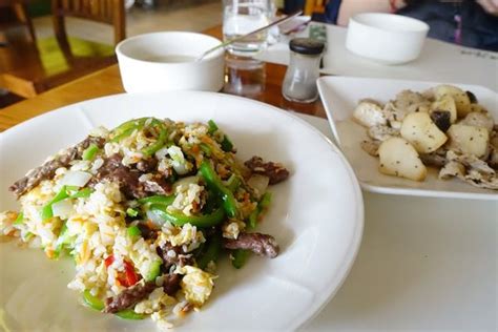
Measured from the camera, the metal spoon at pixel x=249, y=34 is 76.4cm away.
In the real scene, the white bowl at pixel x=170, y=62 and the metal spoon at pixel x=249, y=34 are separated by 10.1cm, point to point.
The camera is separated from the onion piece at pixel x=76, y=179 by 50.7cm.
